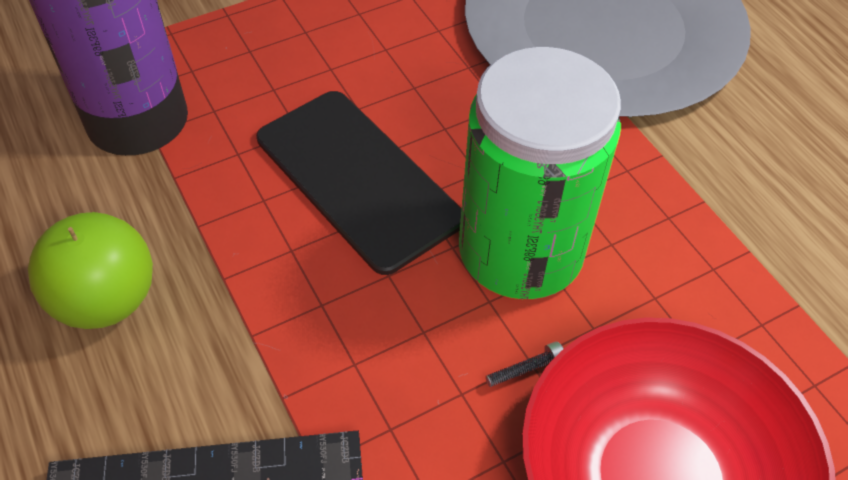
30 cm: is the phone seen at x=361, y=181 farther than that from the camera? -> Yes
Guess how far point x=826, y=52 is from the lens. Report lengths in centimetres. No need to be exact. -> 73 cm
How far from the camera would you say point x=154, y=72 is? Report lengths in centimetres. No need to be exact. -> 61 cm
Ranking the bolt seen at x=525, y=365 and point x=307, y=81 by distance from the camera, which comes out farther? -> Point x=307, y=81
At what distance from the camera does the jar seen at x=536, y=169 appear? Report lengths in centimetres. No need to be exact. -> 48 cm
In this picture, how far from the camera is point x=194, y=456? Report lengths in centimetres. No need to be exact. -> 51 cm
